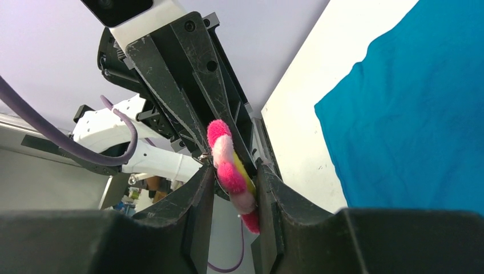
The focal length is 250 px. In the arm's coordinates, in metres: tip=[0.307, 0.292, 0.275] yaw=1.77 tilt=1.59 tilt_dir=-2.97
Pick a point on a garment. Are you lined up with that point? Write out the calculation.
Garment: pixel (400, 112)
Going straight down, the gripper lands at: (244, 169)
Gap right in the image ≈ 0.008 m
Gap up in the image ≈ 0.177 m
Image right, in the arm's axes = (cos(yaw), sin(yaw)) = (cos(1.77), sin(1.77)) = (-0.198, 0.980)
Image up, in the arm's axes = (-sin(yaw), cos(yaw)) = (-0.980, -0.198)
Move = gap right × image right + gap up × image up = 0.008 × (-0.198, 0.980) + 0.177 × (-0.980, -0.198) = (-0.175, -0.027) m
Goal = tip + move = (0.307, 0.292) + (-0.175, -0.027) = (0.132, 0.265) m
Distance to move = √((-0.175)² + (-0.027)²) = 0.177 m
Lined up (within 0.02 m)? 0.177 ≥ 0.02, so no
